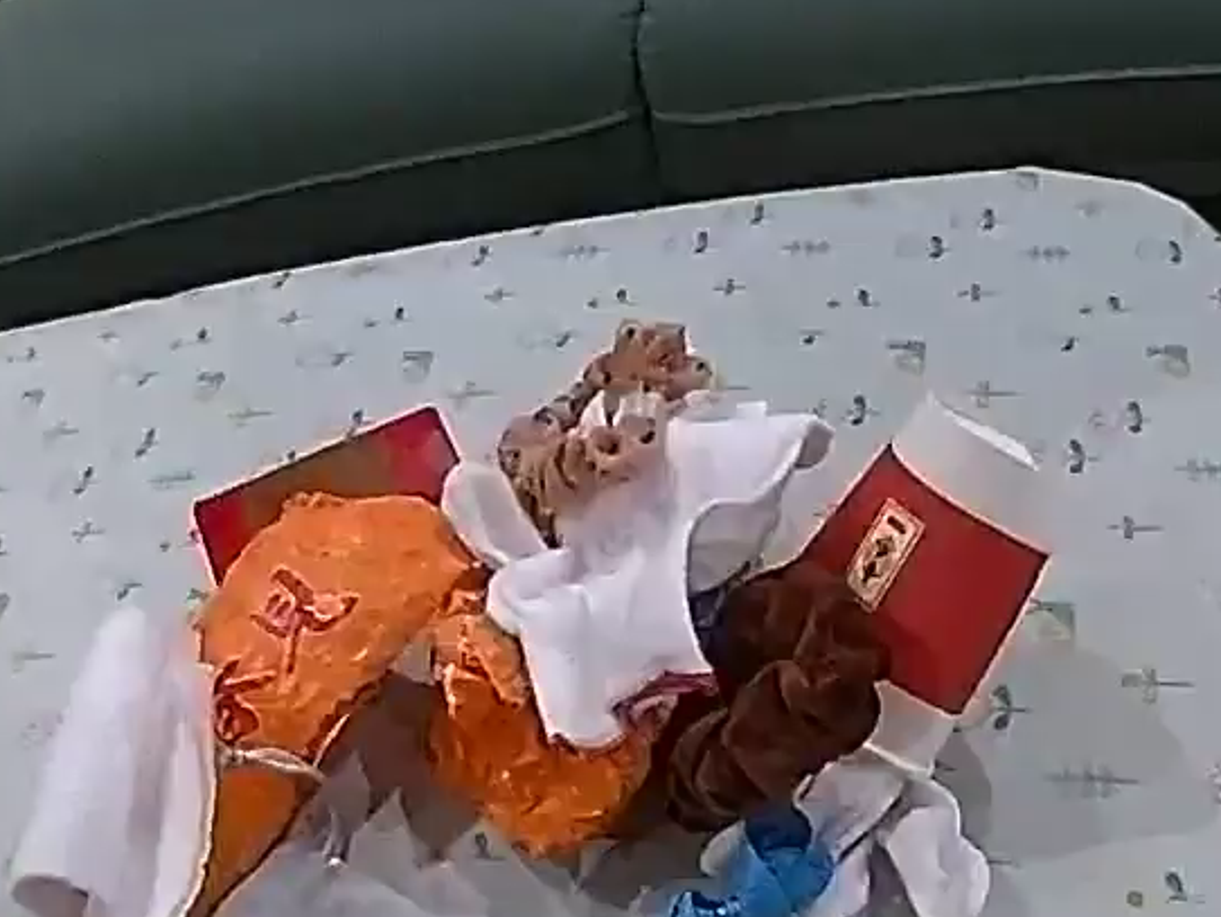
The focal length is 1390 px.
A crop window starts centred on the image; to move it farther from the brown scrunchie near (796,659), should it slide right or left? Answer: left
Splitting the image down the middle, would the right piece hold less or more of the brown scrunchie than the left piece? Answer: more
